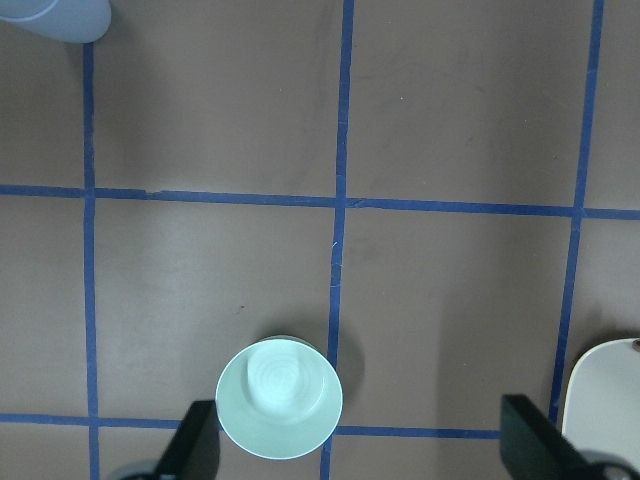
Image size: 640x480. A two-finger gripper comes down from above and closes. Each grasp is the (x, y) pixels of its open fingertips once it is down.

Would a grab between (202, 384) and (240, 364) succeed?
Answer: No

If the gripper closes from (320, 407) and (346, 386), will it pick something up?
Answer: No

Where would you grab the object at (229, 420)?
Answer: [[316, 394], [350, 399]]

